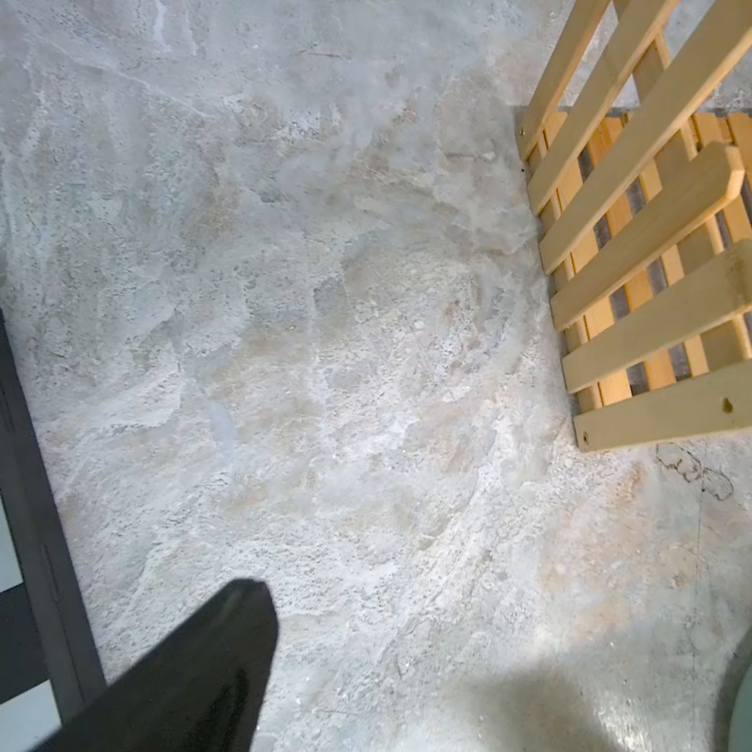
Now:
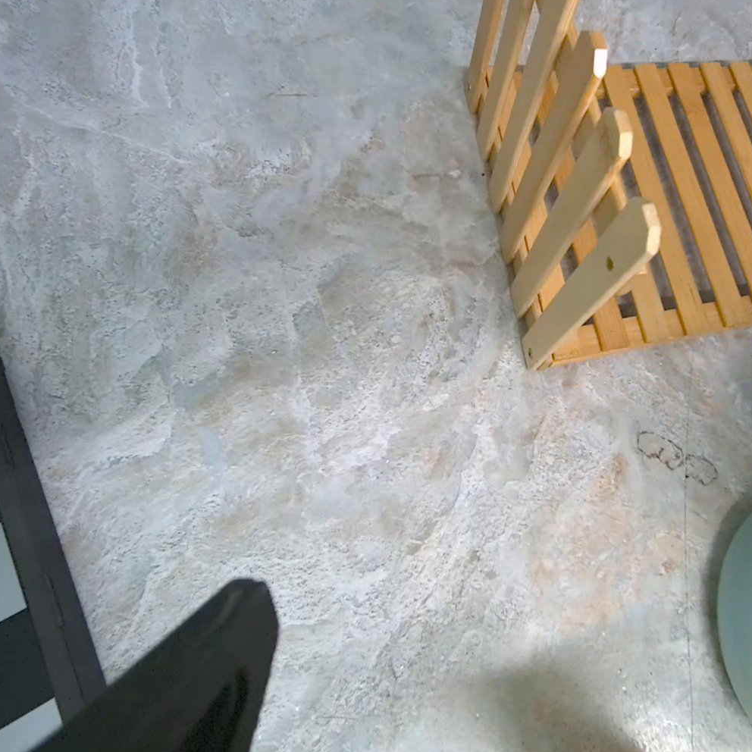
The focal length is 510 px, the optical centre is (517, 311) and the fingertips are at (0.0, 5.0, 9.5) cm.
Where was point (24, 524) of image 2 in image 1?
[22, 492]
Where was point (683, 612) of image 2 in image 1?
[691, 626]
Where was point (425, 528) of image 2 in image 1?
[439, 524]
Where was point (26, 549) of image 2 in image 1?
[23, 519]
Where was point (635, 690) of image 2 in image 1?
[639, 702]
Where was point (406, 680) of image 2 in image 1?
[411, 678]
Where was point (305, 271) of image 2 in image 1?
[329, 245]
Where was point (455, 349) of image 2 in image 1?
[479, 340]
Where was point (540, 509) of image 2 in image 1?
[556, 512]
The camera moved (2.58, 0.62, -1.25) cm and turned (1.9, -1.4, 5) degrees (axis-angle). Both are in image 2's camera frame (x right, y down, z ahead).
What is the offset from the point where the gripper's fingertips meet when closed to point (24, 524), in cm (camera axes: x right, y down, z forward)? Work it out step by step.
In image 1: (22, 492)
Lens distortion: small
Without the rotation = (22, 492) rotated by (-1.9, 1.4, -5) degrees = (57, 549)
Parallax in x = 57 − 24 = 33 px
Pixels from centre = 57 − 517 = -460 px
Depth = (focal length × move right − pixels from centre × move ahead) / parallax = (510 × 2.58 − (-460) × (-1.25)) / 33 = (1315.8 − 575) / 33 = 740.8 / 33 = 22.4 cm
Right of the camera ≈ -21.7 cm
Down from the camera ≈ 8.8 cm
From the fingertips = (right, down, depth) − fingertips = (-21.7, 8.8, 22.4) − (0.0, 5.0, 9.5) = (-21.7, 3.8, 12.9) cm
Would the fingertips close on that exact spot? no
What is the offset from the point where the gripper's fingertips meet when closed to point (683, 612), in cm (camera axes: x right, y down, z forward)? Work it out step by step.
In image 1: (691, 626)
Lens distortion: small
Without the rotation = (691, 626) rotated by (-1.9, 1.4, -5) degrees = (737, 635)
Parallax in x = 737 − 683 = 54 px
Pixels from centre = 737 − 517 = 220 px
Depth = (focal length × move right − pixels from centre × move ahead) / parallax = (510 × 2.58 − 220 × (-1.25)) / 54 = (1315.8 − (-275)) / 54 = 1590.8 / 54 = 29.5 cm
Right of the camera ≈ 9.7 cm
Down from the camera ≈ 16.2 cm
From the fingertips = (right, down, depth) − fingertips = (9.7, 16.2, 29.5) − (0.0, 5.0, 9.5) = (9.7, 11.2, 20.0) cm
Would the fingertips close on that exact spot? no
